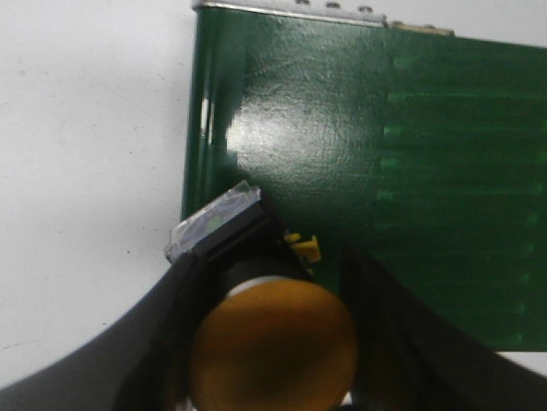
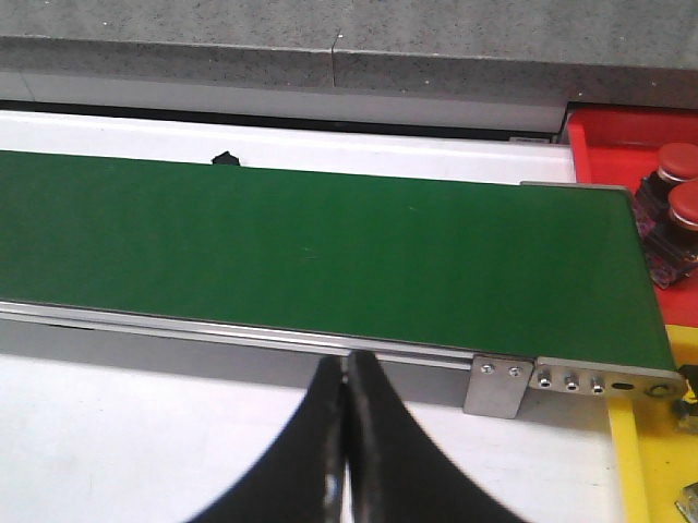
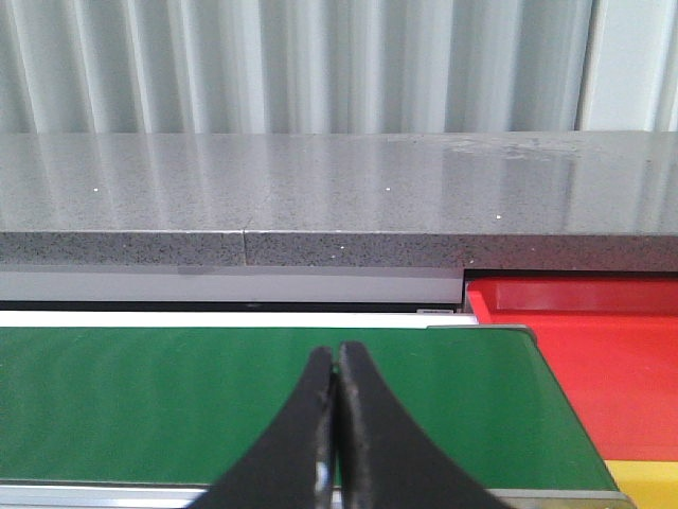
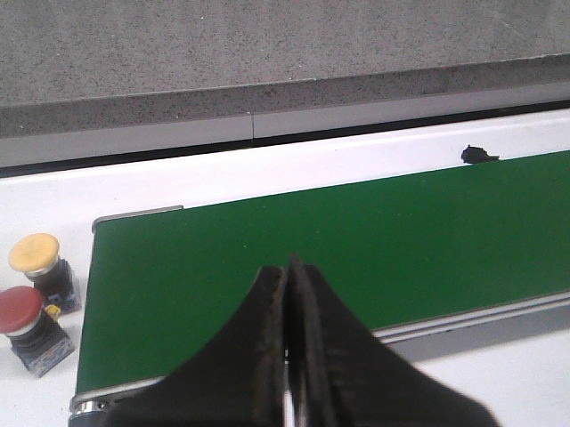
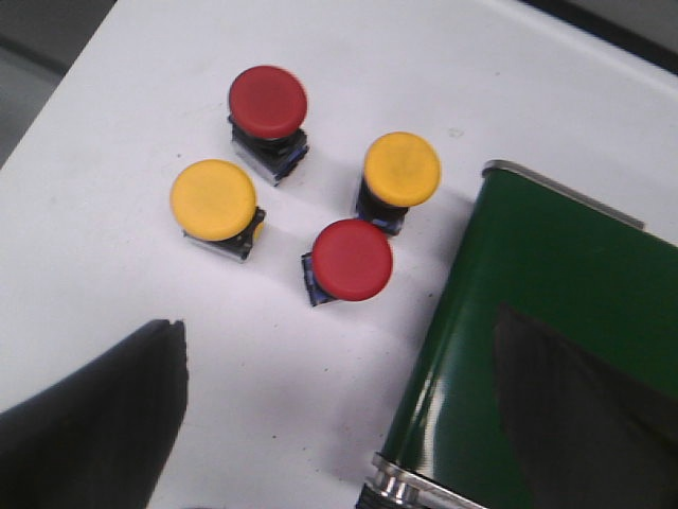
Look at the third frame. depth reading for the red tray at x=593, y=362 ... 46 centimeters
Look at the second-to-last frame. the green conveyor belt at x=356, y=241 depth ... 37 centimeters
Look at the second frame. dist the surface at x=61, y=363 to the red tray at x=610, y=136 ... 52 centimeters
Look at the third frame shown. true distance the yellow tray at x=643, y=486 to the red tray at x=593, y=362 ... 17 centimeters
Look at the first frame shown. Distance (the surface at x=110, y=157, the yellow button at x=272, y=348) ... 18 centimeters
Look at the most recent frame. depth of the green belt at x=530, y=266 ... 25 centimeters
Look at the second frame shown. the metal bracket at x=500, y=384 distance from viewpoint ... 32 centimeters
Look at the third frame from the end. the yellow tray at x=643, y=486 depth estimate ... 30 centimeters
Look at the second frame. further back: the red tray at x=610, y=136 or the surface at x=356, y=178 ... The red tray at x=610, y=136
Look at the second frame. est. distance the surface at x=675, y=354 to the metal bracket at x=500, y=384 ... 13 centimeters
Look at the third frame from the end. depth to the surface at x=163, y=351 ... 37 centimeters
